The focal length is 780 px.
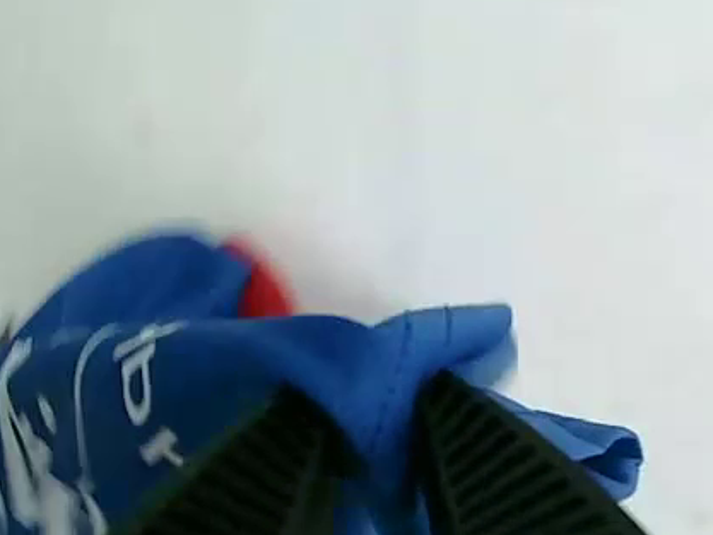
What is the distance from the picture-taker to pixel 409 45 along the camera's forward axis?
33.7cm

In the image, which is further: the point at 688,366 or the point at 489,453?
the point at 688,366

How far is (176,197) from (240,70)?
64 mm

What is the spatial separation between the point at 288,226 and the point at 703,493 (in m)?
0.200

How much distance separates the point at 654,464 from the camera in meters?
0.298

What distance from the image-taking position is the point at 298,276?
0.339 m

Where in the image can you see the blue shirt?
(105, 382)

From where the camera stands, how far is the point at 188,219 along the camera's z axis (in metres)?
0.354

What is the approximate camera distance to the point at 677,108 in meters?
0.306

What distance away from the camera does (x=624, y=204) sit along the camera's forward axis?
30.8 cm

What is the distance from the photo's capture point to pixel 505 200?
320mm

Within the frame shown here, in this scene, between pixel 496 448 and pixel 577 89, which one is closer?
pixel 496 448

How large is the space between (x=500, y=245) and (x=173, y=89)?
16.7cm

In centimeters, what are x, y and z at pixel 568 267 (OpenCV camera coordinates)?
(8.7, 0.0, 31.2)

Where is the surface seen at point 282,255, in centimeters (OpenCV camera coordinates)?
(-3.2, -0.5, 34.1)

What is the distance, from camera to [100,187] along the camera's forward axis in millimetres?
367
